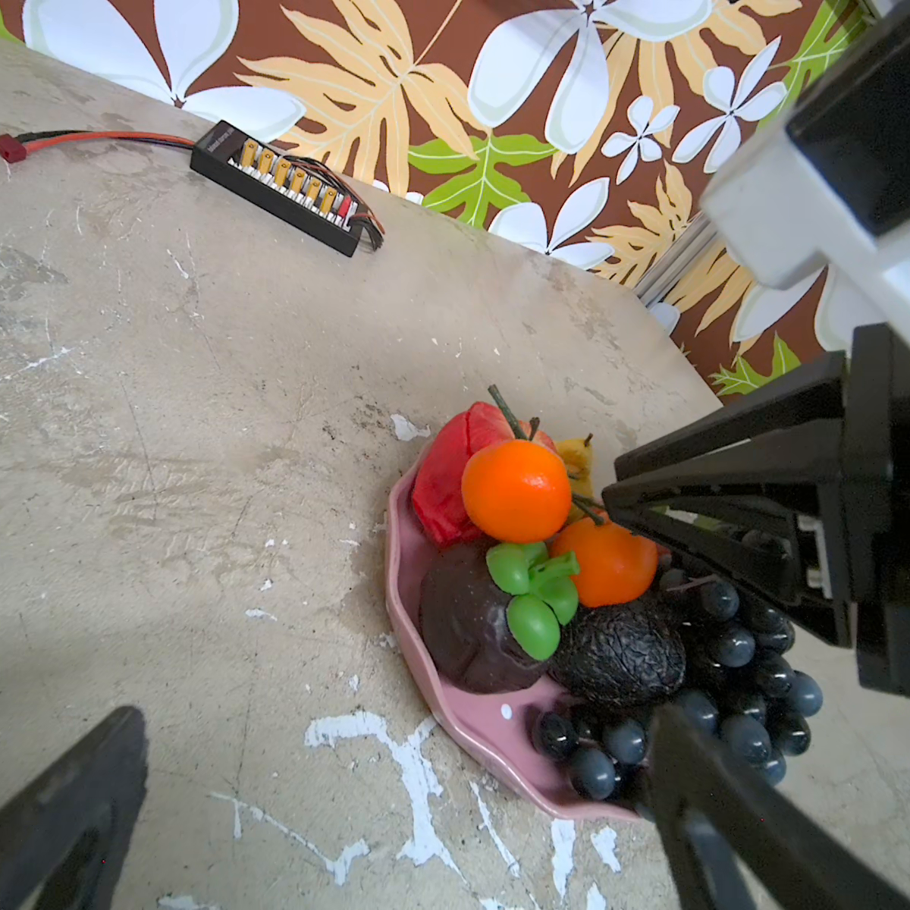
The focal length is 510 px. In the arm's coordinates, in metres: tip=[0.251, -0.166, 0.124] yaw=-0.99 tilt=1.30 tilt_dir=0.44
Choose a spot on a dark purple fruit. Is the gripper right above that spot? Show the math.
Dark purple fruit: at (469, 622)
Spot straight below the gripper: (232, 853)
Gap right in the image ≈ 0.064 m
Gap up in the image ≈ 0.066 m
Image right, in the arm's axes = (cos(yaw), sin(yaw)) = (cos(-0.99), sin(-0.99)) = (0.549, -0.836)
Image up, in the arm's axes = (-sin(yaw), cos(yaw)) = (0.836, 0.549)
Move = gap right × image right + gap up × image up = 0.064 × (0.549, -0.836) + 0.066 × (0.836, 0.549) = (0.090, -0.017) m
New position = tip + move = (0.251, -0.166) + (0.090, -0.017) = (0.341, -0.183) m
Length of the move = √(0.090² + (-0.017)²) = 0.092 m
Lined up (within 0.02 m)? 0.092 ≥ 0.02, so no
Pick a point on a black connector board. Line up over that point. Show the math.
Black connector board: at (279, 186)
Spot straight below the gripper: (232, 853)
Gap right in the image ≈ -0.064 m (as if seen from straight overhead; perspective puts the point's pixel right of the landing spot)
Gap up in the image ≈ 0.396 m
Image right, in the arm's axes = (cos(yaw), sin(yaw)) = (cos(-0.99), sin(-0.99)) = (0.549, -0.836)
Image up, in the arm's axes = (-sin(yaw), cos(yaw)) = (0.836, 0.549)
Move = gap right × image right + gap up × image up = -0.064 × (0.549, -0.836) + 0.396 × (0.836, 0.549) = (0.296, 0.271) m
New position = tip + move = (0.251, -0.166) + (0.296, 0.271) = (0.547, 0.105) m
Length of the move = √(0.296² + 0.271²) = 0.401 m
Already lined up (within 0.02 m)? 0.401 ≥ 0.02, so no
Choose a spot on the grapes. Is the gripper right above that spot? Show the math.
Grapes: at (729, 710)
Spot straight below the gripper: (232, 853)
Gap right in the image ≈ 0.187 m
Gap up in the image ≈ 0.052 m
Image right, in the arm's axes = (cos(yaw), sin(yaw)) = (cos(-0.99), sin(-0.99)) = (0.549, -0.836)
Image up, in the arm's axes = (-sin(yaw), cos(yaw)) = (0.836, 0.549)
Move = gap right × image right + gap up × image up = 0.187 × (0.549, -0.836) + 0.052 × (0.836, 0.549) = (0.146, -0.128) m
New position = tip + move = (0.251, -0.166) + (0.146, -0.128) = (0.397, -0.294) m
Length of the move = √(0.146² + (-0.128)²) = 0.194 m
Lined up (within 0.02 m)? 0.194 ≥ 0.02, so no
